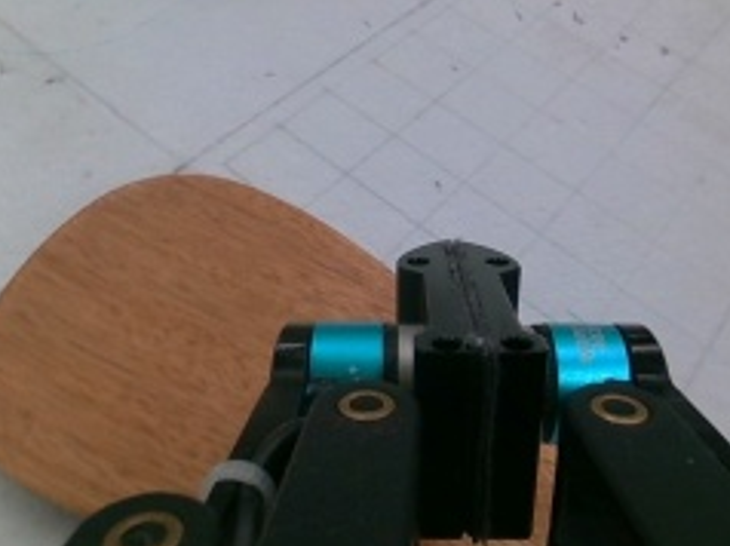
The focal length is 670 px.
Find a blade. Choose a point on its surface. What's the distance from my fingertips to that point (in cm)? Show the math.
Where the fingertips would meet: pixel (443, 311), depth ≈ 11.4 cm
Blade: pixel (151, 345), depth ≈ 13.2 cm
Forward = object depth - fingertip depth = 13.2 - 11.4 = 1.8 cm
Right of the fingertips ≈ -5.6 cm
Down from the fingertips ≈ 0.8 cm
Total distance = √(forward² + right² + down²) = √(1.8² + (-5.6)² + 0.8²) = 5.9 cm
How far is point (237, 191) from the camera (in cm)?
15.7
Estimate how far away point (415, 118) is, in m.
0.19
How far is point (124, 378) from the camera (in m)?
0.13
